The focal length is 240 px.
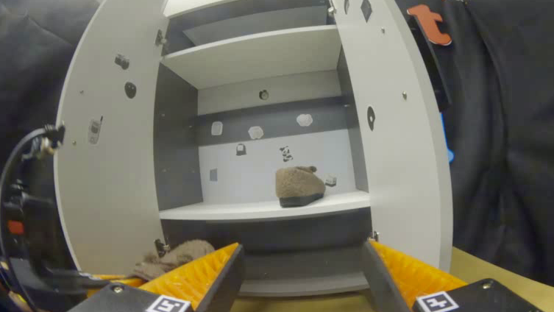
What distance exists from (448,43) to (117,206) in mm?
1306

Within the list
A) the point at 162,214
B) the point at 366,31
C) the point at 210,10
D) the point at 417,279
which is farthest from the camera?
the point at 210,10

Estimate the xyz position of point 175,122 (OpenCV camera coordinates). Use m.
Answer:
(-0.305, -0.110, 0.651)

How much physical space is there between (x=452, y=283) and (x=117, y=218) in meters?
0.478

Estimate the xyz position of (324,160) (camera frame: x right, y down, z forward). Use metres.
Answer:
(0.147, 0.015, 0.724)

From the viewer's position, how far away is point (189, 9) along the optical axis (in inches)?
21.16

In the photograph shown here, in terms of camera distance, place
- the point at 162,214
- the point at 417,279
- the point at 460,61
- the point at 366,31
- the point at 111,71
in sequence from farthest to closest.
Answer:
1. the point at 460,61
2. the point at 162,214
3. the point at 111,71
4. the point at 366,31
5. the point at 417,279

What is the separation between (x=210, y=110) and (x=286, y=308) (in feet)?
2.436

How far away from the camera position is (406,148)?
23.4 cm

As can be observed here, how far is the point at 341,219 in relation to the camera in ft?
2.238

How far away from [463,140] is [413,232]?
79.6 cm

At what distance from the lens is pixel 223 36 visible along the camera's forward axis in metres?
0.722

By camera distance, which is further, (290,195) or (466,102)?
(466,102)

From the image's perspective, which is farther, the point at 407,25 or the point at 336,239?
the point at 336,239

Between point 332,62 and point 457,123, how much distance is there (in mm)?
582

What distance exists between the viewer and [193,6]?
20.99 inches

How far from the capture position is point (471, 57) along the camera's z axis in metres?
0.699

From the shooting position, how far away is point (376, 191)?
0.376 metres

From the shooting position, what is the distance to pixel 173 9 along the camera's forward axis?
54.0 cm

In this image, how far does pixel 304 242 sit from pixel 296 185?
333 mm

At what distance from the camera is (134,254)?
36.5 cm

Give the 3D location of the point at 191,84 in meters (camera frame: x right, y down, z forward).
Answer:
(-0.309, -0.281, 0.764)
